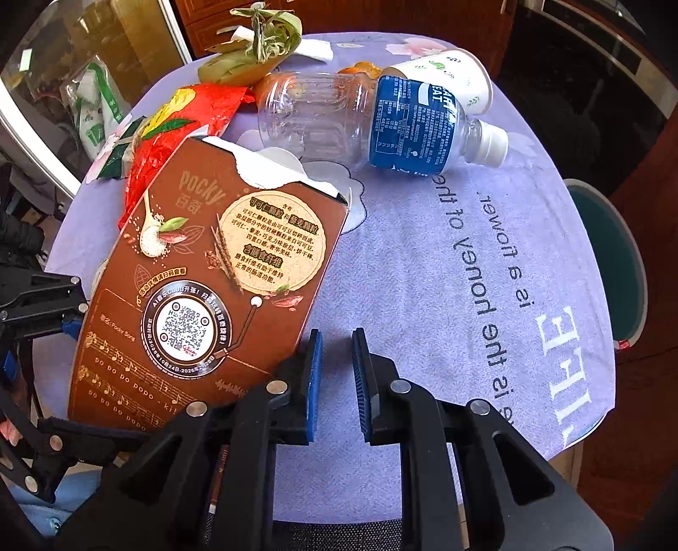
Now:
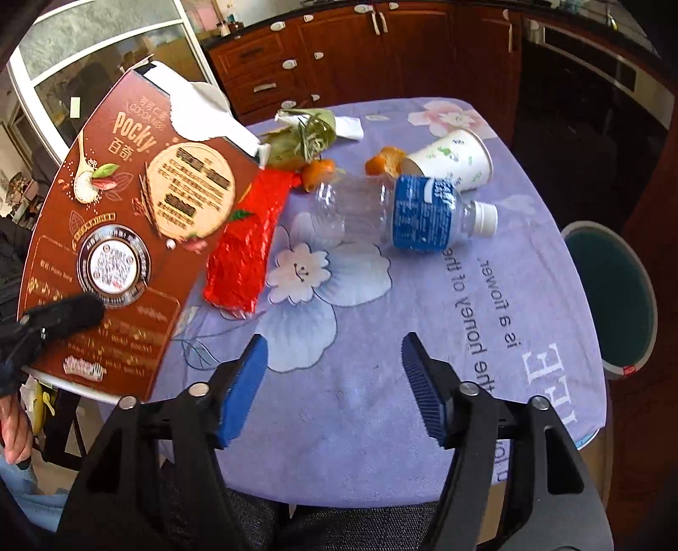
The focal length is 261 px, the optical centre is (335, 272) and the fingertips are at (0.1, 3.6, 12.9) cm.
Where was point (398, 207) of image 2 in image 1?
[381, 107]
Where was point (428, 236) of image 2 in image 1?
[421, 149]
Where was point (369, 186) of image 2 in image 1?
[341, 84]
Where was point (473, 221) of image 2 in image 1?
[478, 141]
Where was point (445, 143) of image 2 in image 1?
[437, 58]
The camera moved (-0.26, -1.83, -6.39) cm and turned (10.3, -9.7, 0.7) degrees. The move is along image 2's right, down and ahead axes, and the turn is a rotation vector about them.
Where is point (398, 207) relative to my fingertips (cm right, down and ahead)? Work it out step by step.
In image 1: (381, 107)
Lens distortion: too large to triangulate
Depth by eye: about 18.8 cm
Right of the camera: about 4.7 cm
Down from the camera: about -4.9 cm
Offset = (right, down, depth) - fingertips = (4.7, -4.9, 18.8) - (0.1, 3.6, 12.9) = (4.6, -8.5, 5.9) cm
Between the fingers? no
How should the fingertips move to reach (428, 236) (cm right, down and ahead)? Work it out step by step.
In image 1: (421, 149)
Lens distortion: too large to triangulate
Depth by eye: about 19.1 cm
Right of the camera: about 7.2 cm
Down from the camera: about -2.8 cm
Offset = (right, down, depth) - fingertips = (7.2, -2.8, 19.1) - (0.1, 3.6, 12.9) = (7.1, -6.4, 6.2) cm
Between the fingers? no
